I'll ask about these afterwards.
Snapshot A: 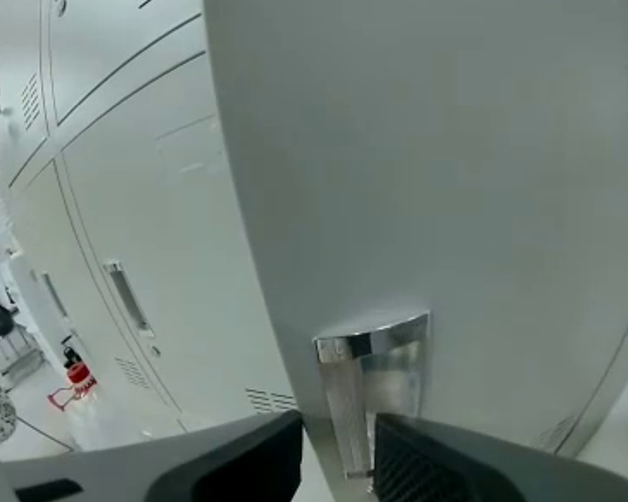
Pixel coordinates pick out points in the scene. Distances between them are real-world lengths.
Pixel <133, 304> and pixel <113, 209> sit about 4.7 in from each other.
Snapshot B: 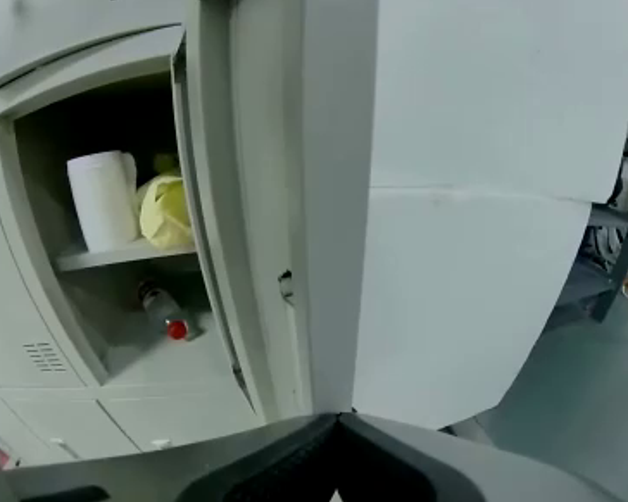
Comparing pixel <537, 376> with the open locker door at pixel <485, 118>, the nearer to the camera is the open locker door at pixel <485, 118>.
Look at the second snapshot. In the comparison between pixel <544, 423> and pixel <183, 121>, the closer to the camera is pixel <183, 121>.
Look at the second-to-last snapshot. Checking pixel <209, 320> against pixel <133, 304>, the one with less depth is pixel <209, 320>.
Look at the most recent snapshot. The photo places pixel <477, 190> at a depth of 9.7 in.
